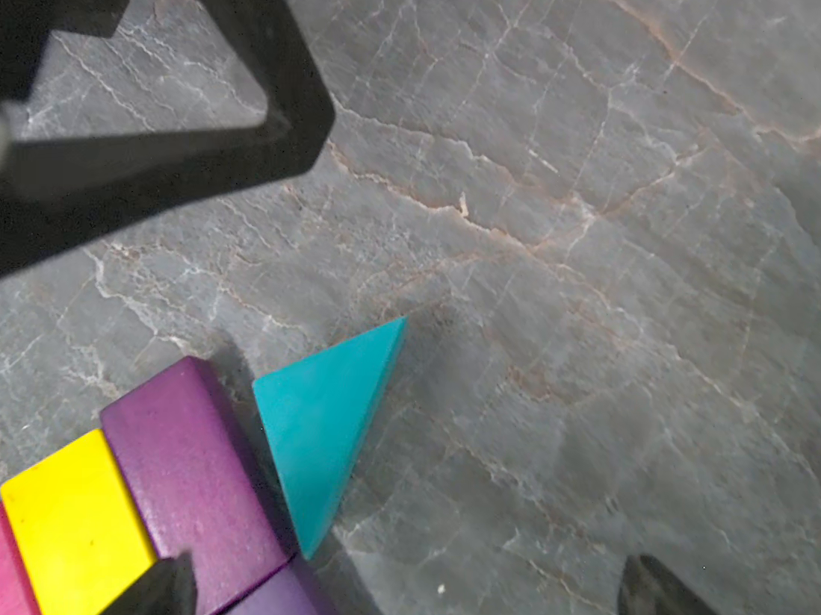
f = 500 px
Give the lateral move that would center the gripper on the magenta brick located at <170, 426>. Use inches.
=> 2.6 left
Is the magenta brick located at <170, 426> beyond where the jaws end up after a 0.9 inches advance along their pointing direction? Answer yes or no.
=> Yes
